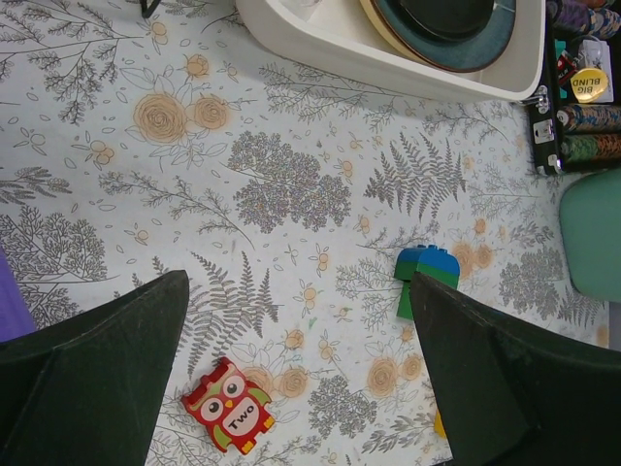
camera depth of the spot at pixel (x=355, y=47): 28.9 cm
camera depth of the owl at (x=229, y=406): 30.1 cm
camera depth of the spot at pixel (x=436, y=128): 44.4 cm
camera depth of the spot at pixel (x=112, y=138): 28.2 cm
camera depth of the spot at pixel (x=78, y=108): 27.2 cm
